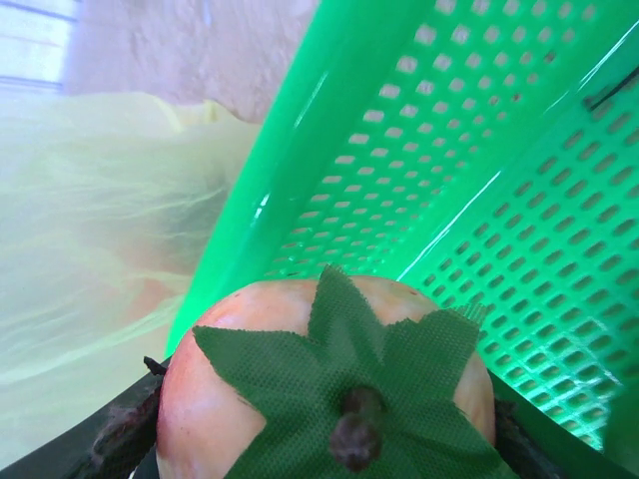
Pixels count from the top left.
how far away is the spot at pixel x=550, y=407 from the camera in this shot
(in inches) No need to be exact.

6

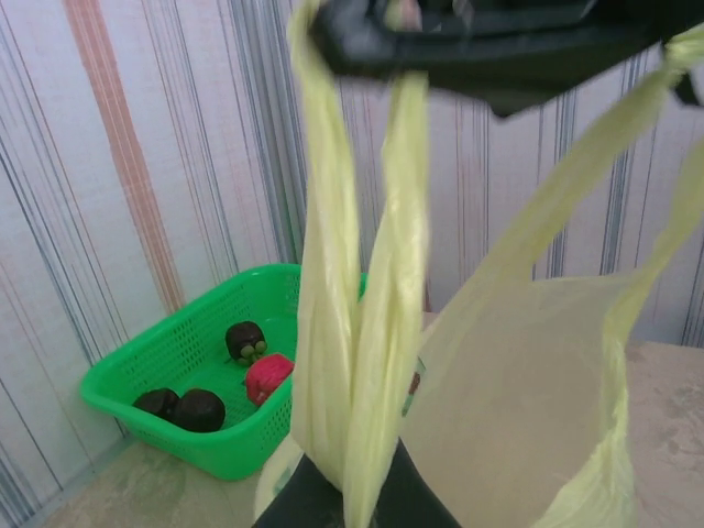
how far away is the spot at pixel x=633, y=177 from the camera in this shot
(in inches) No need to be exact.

23

